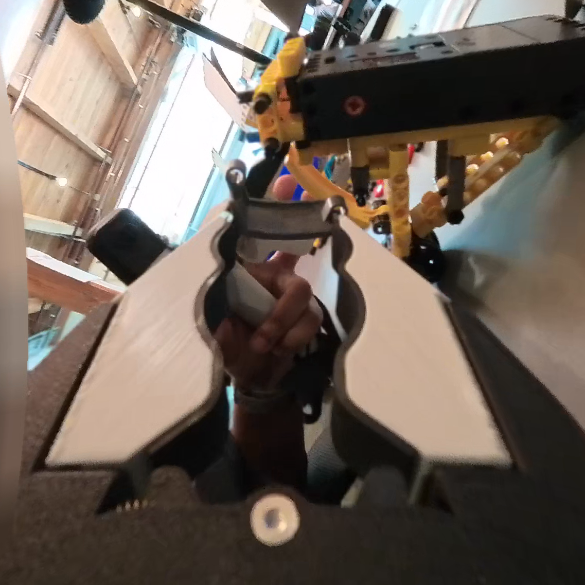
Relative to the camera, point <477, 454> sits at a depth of 6.7 cm.
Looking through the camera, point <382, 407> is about 7.3 cm away.
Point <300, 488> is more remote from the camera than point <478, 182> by 21.4 cm.
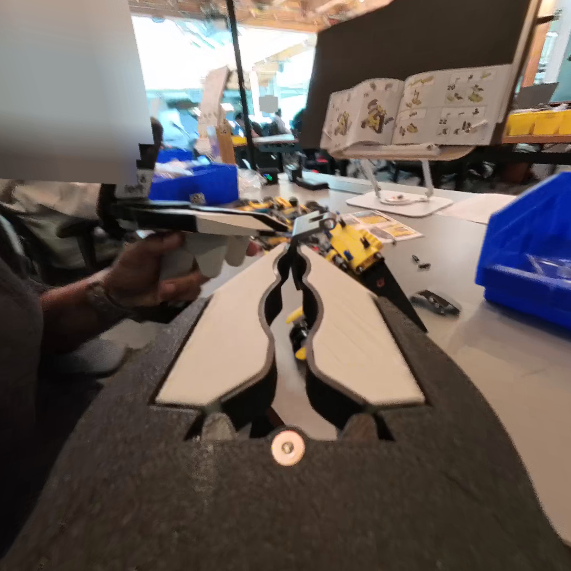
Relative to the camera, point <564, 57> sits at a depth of 435.0 cm.
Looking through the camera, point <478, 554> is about 4.1 cm away.
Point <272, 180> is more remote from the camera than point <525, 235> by 69.2 cm.
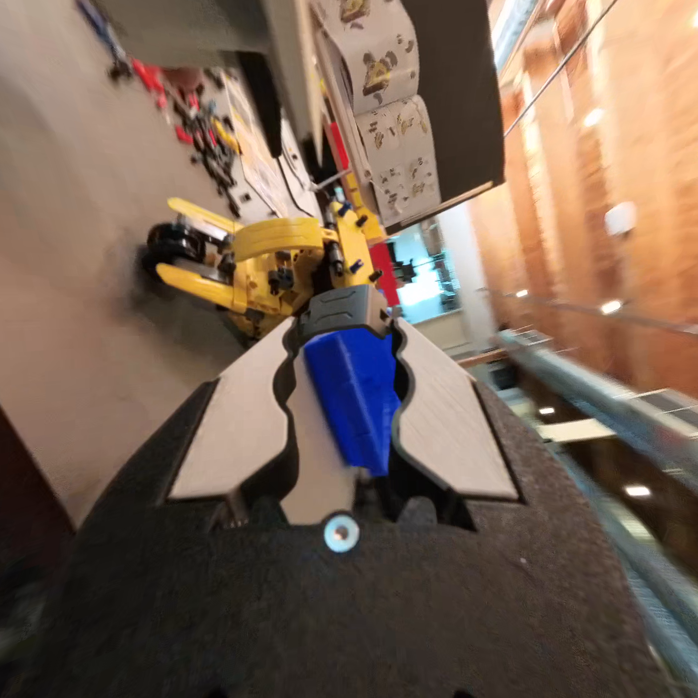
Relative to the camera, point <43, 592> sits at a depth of 9.3 cm.
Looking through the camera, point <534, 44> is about 347.4 cm away.
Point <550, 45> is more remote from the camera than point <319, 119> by 332.3 cm.
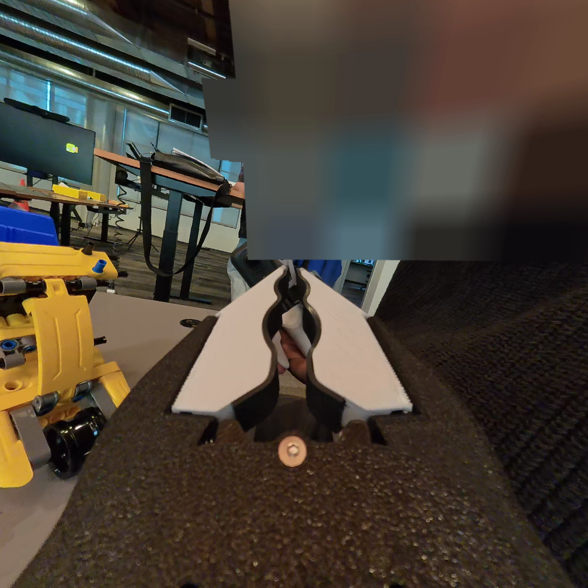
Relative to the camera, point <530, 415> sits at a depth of 12.0 cm.
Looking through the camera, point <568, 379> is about 11.6 cm away.
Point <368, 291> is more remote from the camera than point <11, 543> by 295.6 cm.
